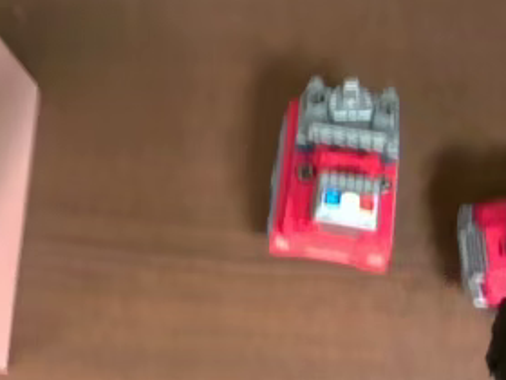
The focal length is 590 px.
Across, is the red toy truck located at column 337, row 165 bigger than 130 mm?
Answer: no
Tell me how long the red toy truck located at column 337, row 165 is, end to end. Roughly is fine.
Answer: 98 mm
